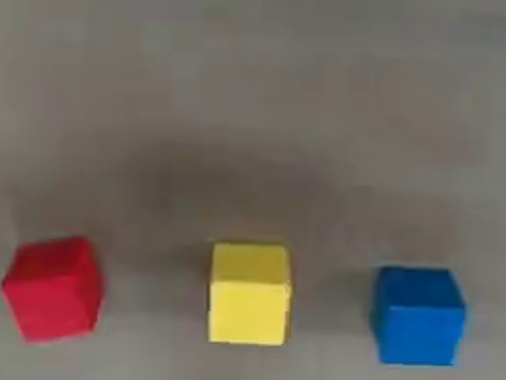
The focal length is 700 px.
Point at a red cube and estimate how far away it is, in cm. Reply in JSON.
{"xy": [53, 283], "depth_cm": 43.6}
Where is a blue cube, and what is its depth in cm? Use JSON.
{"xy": [420, 308], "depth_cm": 44.7}
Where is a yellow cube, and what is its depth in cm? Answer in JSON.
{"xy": [250, 286], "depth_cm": 43.8}
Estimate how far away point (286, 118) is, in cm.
42.6
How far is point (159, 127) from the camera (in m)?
0.432
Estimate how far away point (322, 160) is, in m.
0.441
